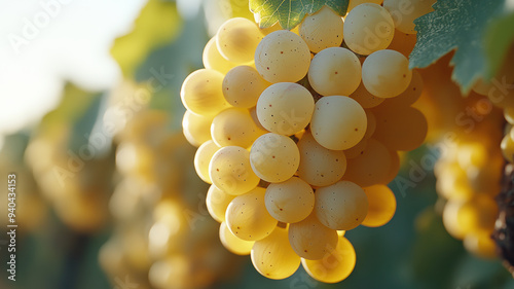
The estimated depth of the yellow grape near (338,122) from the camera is 0.23 metres.
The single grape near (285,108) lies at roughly 0.23 metres from the camera.
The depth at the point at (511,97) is 0.25 metres.
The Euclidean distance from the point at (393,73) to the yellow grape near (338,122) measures 0.02 metres.
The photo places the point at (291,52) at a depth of 0.23 metres.
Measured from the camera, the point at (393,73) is 0.23 metres away.
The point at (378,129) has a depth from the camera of 0.26 metres.
